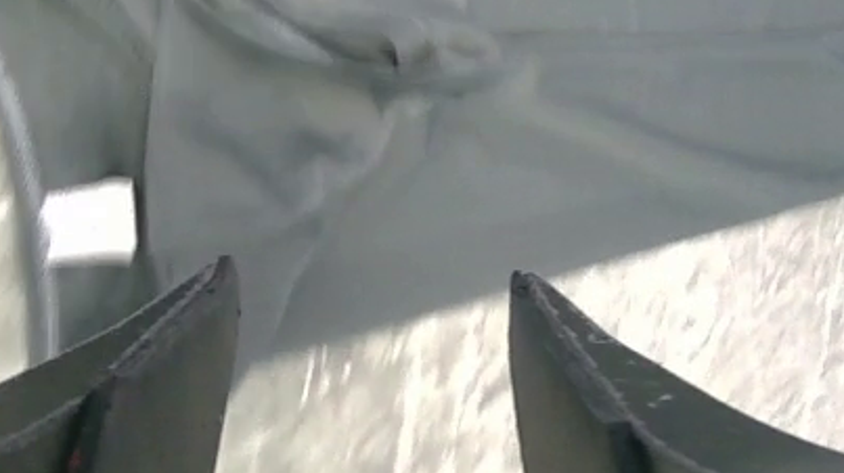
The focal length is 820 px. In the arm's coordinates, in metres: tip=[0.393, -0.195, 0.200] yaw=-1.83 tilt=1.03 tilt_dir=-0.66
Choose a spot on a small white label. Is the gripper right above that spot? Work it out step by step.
Small white label: pixel (89, 224)
Going straight down, the gripper lands at: (124, 244)
Gap right in the image ≈ -0.013 m
Gap up in the image ≈ 0.008 m
Image right, in the arm's axes = (cos(yaw), sin(yaw)) = (cos(-1.83), sin(-1.83)) = (-0.256, -0.967)
Image up, in the arm's axes = (-sin(yaw), cos(yaw)) = (0.967, -0.256)
Move = gap right · image right + gap up · image up = -0.013 · (-0.256, -0.967) + 0.008 · (0.967, -0.256) = (0.011, 0.011) m
Goal = tip + move = (0.393, -0.195) + (0.011, 0.011) = (0.404, -0.184) m
Distance to move = √(0.011² + 0.011²) = 0.016 m
Lined up (within 0.02 m)? 0.016 < 0.02, so yes
